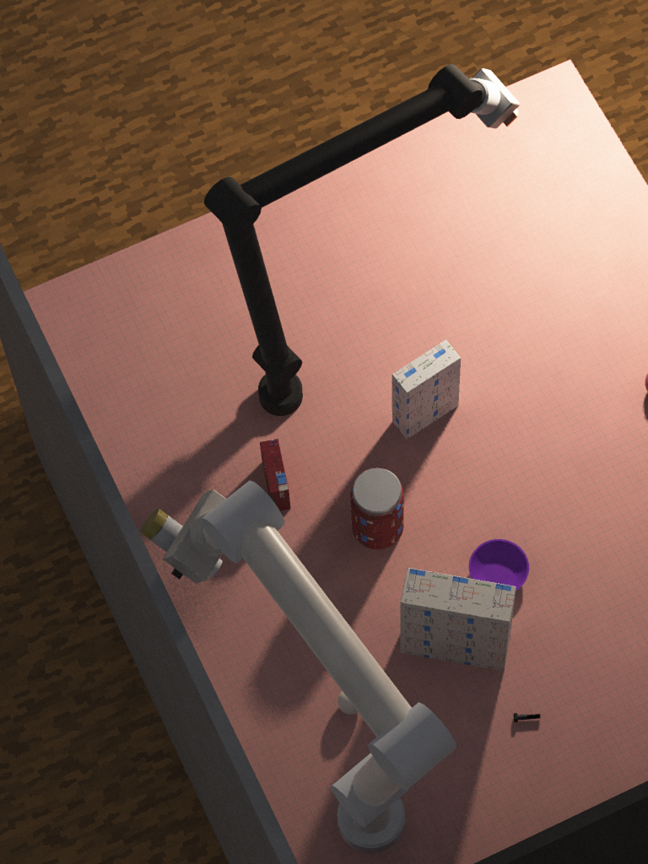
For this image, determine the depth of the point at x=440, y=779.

3.69 m

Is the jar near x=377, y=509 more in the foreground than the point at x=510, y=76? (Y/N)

Y

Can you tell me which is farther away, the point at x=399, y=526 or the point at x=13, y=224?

The point at x=13, y=224

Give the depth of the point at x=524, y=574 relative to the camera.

3.80 m

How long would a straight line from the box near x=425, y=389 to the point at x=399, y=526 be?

0.21 m

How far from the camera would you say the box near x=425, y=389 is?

3.80 m

